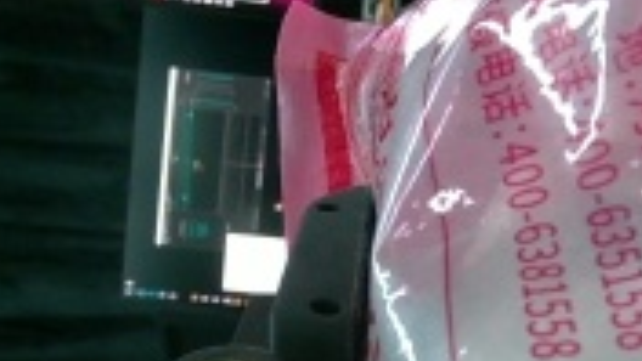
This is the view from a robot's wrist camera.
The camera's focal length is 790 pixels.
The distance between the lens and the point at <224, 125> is 1.77 metres.
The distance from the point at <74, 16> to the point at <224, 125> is 0.56 metres.
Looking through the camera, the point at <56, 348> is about 2.09 metres away.
